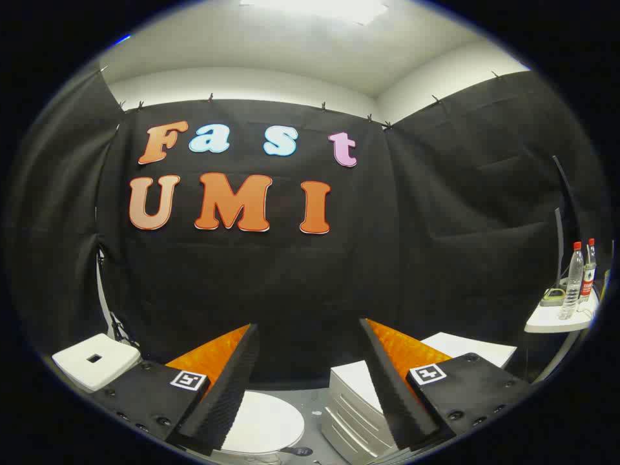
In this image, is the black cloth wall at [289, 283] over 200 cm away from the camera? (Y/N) N
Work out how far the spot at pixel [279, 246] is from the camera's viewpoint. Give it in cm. 112.7 cm
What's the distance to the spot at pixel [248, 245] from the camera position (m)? 1.077 m
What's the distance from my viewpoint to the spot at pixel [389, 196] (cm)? 139.1 cm
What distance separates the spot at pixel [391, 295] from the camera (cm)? 130.0 cm
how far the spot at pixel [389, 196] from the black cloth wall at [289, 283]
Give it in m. 0.947 m
